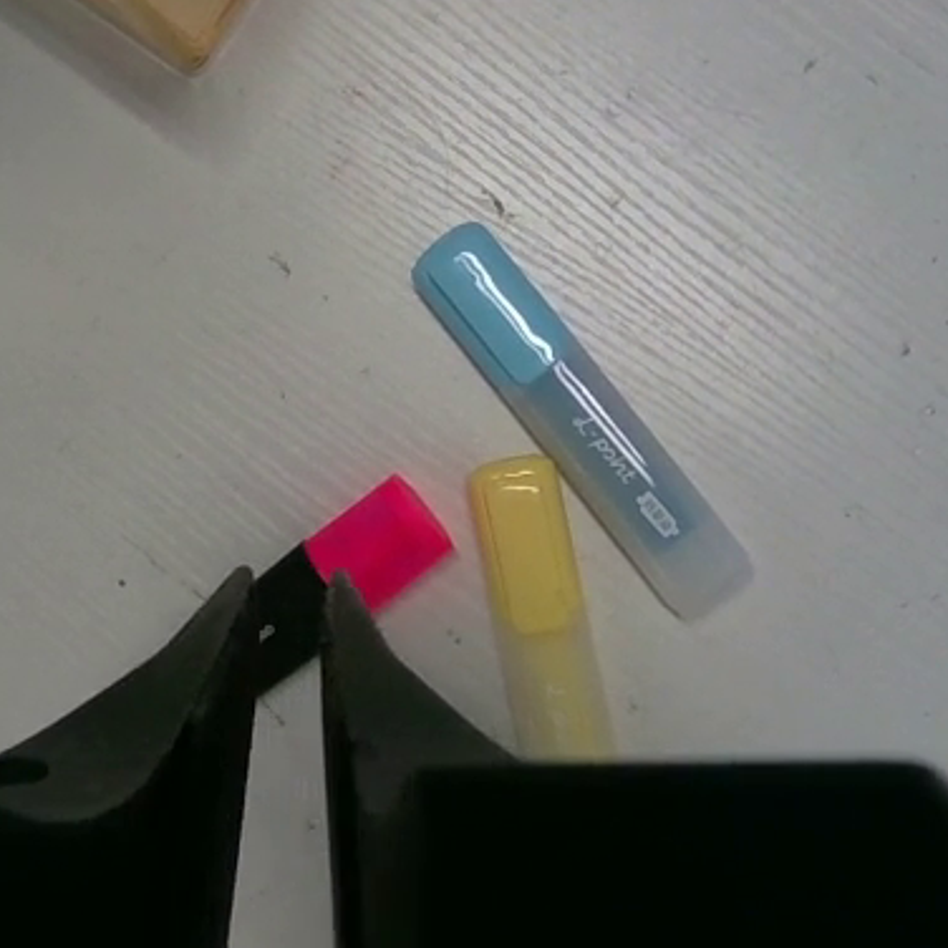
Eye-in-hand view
Query: Which way to the yellow-capped highlighter at (528, 560) from the tool tip, left or right?
Result: Right
Query: Advance the TCP 3.6 cm along its approach direction: would it remain short of the yellow-capped highlighter at (528, 560)?
Result: Yes
